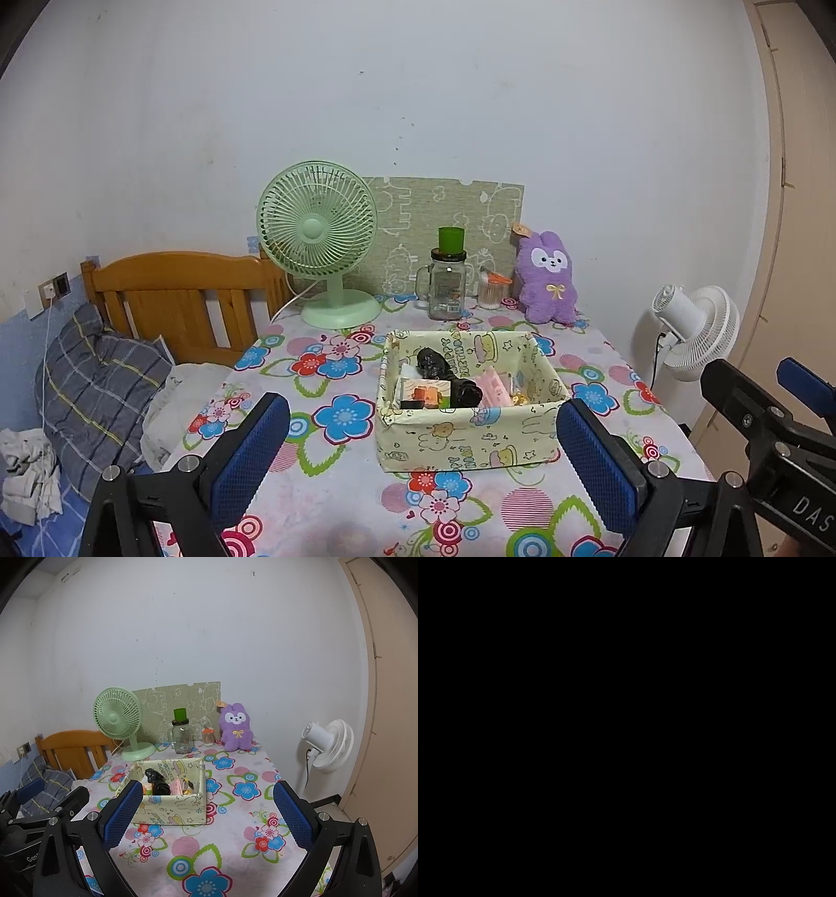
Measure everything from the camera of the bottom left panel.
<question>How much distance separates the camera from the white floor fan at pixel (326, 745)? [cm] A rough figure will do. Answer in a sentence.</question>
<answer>The depth of the white floor fan at pixel (326, 745) is 62 cm.</answer>
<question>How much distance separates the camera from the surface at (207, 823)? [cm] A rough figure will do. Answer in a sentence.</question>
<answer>The depth of the surface at (207, 823) is 33 cm.</answer>
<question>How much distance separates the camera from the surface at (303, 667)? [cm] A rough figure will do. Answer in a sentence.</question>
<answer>The depth of the surface at (303, 667) is 69 cm.</answer>
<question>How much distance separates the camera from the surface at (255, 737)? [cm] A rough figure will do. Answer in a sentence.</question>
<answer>The depth of the surface at (255, 737) is 82 cm.</answer>
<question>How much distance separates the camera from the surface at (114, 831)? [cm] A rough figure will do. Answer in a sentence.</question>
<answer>The depth of the surface at (114, 831) is 6 cm.</answer>
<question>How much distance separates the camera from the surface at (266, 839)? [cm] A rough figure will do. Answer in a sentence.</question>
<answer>The depth of the surface at (266, 839) is 27 cm.</answer>
